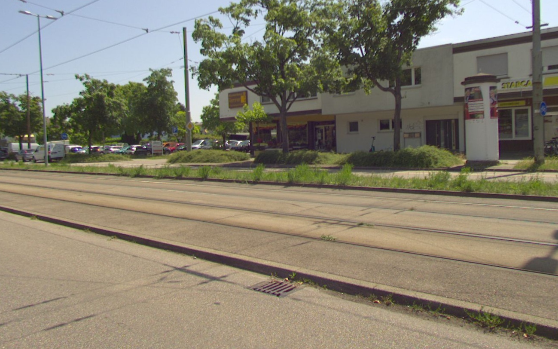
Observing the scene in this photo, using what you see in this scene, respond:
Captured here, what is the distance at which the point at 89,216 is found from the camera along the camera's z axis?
367 inches

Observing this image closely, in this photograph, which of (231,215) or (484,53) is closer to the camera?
(231,215)

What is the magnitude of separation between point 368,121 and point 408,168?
12640mm

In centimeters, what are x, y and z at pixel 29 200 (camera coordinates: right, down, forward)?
(-741, 74, 1272)

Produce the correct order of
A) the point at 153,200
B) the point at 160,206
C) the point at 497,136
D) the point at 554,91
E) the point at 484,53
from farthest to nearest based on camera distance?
the point at 484,53
the point at 554,91
the point at 497,136
the point at 153,200
the point at 160,206

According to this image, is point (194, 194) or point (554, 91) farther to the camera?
point (554, 91)

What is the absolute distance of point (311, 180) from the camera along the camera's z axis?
43.6ft

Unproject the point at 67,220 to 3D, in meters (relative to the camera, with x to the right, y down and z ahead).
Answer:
(-4.44, 0.93, 9.03)

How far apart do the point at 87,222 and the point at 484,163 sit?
17257 millimetres

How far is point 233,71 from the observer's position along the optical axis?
88.2 ft

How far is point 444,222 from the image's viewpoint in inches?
289

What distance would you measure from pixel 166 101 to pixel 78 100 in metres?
10.5

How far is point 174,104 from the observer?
49.2 m

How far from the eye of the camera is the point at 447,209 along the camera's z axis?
8619 millimetres

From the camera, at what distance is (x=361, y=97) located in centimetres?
3099

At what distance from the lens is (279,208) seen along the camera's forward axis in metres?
9.55

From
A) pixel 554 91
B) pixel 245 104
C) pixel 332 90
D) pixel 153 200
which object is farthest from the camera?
pixel 245 104

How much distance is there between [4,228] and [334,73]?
24.3 m

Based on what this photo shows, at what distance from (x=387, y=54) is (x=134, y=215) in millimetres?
16159

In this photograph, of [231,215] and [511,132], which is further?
[511,132]

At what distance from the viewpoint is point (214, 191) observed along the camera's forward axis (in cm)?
1347

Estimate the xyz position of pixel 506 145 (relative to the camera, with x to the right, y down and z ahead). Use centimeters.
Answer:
(1434, -178, 2716)

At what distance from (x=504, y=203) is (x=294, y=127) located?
2945 centimetres
